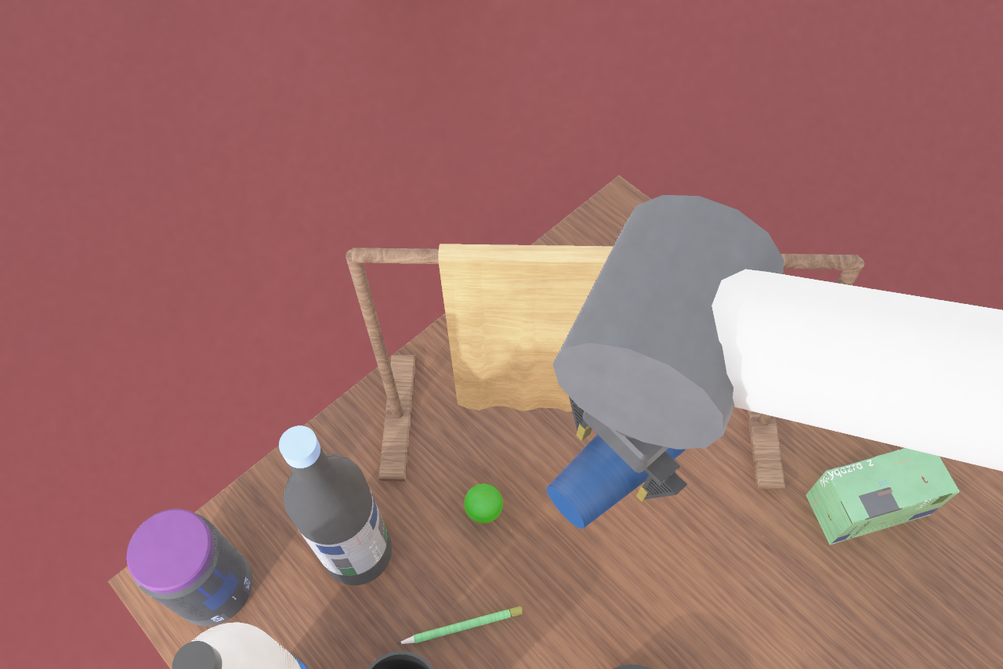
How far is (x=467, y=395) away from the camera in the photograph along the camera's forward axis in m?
0.945

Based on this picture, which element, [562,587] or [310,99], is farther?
[310,99]

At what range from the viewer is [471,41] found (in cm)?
258.2

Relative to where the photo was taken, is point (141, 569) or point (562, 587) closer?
point (141, 569)

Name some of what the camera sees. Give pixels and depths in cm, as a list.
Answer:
- jar [189, 567]: 80.6 cm
- ball [483, 503]: 94.0 cm

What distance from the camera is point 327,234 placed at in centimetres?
223.4

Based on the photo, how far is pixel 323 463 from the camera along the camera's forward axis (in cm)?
72.5

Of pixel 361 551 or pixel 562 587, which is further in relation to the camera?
pixel 562 587

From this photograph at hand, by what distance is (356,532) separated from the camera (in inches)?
31.94

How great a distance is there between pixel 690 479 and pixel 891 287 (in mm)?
1379

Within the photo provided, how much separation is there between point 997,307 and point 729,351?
1.947 metres

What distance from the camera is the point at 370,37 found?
8.529ft

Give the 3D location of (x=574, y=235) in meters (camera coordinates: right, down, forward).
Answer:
(0.098, -0.133, 1.169)

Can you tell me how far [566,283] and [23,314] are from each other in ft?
6.017

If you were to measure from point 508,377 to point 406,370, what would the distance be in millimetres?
190

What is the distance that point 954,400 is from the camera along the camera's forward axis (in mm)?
416

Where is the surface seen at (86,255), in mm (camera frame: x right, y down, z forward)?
(-1054, -200, 2213)

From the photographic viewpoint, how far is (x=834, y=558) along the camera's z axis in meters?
0.945
